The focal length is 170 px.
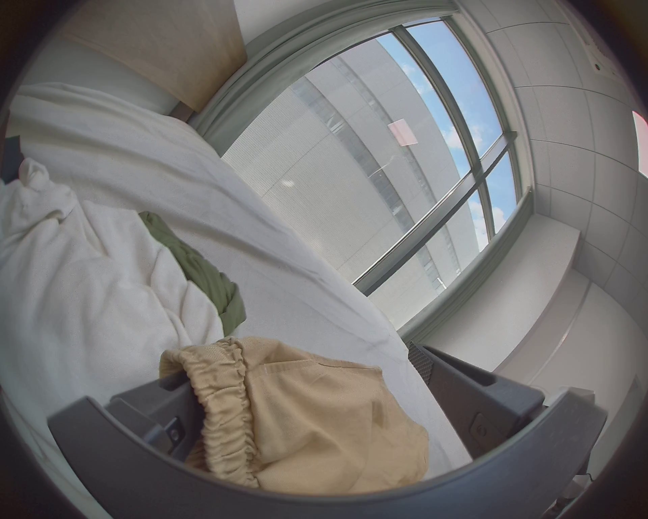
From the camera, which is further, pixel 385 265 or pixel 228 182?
pixel 385 265

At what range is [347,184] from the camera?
3.578 ft

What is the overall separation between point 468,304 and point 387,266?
1.204 m

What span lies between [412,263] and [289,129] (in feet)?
4.374

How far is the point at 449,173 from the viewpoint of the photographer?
1.214m

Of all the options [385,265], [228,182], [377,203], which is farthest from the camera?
[385,265]

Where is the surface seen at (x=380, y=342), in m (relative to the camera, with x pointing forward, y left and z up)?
(0.640, -0.229, -0.329)

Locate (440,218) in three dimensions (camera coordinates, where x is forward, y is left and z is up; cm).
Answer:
(122.6, -94.2, 32.7)

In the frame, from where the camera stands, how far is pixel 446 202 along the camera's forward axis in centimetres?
126.4

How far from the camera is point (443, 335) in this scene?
156.8 cm

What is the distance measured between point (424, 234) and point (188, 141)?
1.540 meters

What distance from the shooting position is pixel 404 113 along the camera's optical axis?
3.100 ft

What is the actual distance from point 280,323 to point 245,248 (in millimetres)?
163

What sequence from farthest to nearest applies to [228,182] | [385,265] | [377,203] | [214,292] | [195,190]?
[385,265], [377,203], [228,182], [195,190], [214,292]

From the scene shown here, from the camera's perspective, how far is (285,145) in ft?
2.988

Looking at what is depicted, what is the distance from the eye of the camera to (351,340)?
1.384 ft

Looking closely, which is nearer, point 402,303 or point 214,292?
point 214,292

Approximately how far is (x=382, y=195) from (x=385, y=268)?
1.816ft

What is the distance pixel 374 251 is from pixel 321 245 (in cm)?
43.7

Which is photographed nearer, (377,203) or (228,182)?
(228,182)

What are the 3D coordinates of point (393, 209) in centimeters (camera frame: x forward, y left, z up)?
(123.7, -52.2, 37.5)

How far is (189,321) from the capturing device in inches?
3.96

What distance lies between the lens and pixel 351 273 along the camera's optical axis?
4.502 feet
